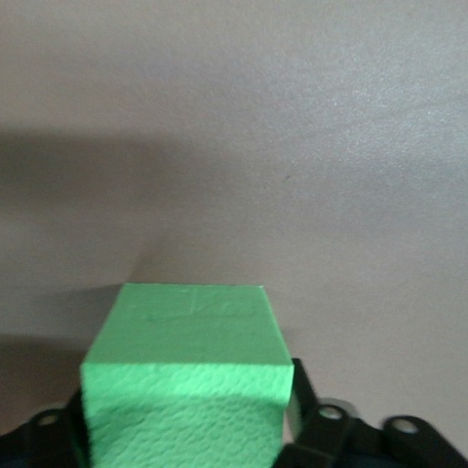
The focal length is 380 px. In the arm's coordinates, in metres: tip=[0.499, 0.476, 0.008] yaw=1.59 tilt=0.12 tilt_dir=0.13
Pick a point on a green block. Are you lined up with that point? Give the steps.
Green block: at (187, 376)
Spot straight below the gripper: (200, 359)
Offset right in the image ~ 0.000 m
Offset up in the image ~ 0.033 m (measured in the arm's xy plane; from this camera angle, the point appears below the landing spot)
Image right, in the arm's axes = (cos(yaw), sin(yaw)) = (cos(1.59), sin(1.59)) = (-0.019, 1.000)
Image up, in the arm's axes = (-sin(yaw), cos(yaw)) = (-1.000, -0.019)
Move = offset right * image right + offset up * image up = 0.000 * (-0.019, 1.000) + 0.033 * (-1.000, -0.019) = (-0.033, -0.001) m
Target = tip + move = (0.499, 0.476) + (-0.033, -0.001) = (0.466, 0.475) m
Length of the move = sqrt((-0.033)**2 + (-0.001)**2) = 0.033 m
Lined up (within 0.02 m)? 0.033 >= 0.02, so no
